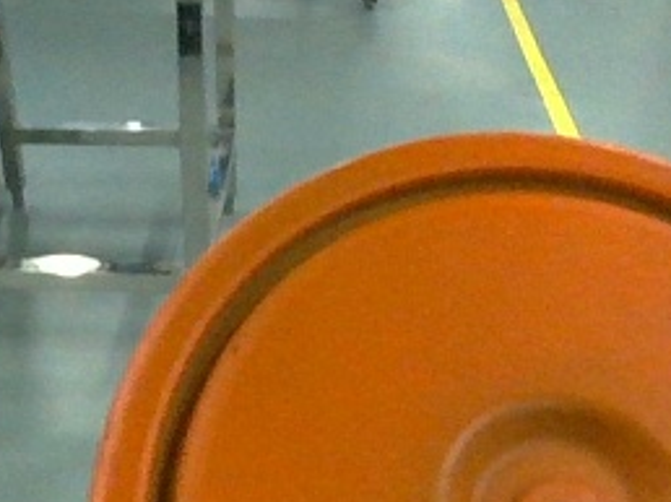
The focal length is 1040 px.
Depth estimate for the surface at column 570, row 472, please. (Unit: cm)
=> 7.3 cm, roughly.
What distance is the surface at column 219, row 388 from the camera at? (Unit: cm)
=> About 7.0 cm.
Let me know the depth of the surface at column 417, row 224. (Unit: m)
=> Roughly 0.070 m.
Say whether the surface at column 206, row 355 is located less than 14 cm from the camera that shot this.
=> Yes.
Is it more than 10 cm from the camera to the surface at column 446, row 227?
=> No.
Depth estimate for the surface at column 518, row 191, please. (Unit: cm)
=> It's roughly 7.1 cm from the lens.
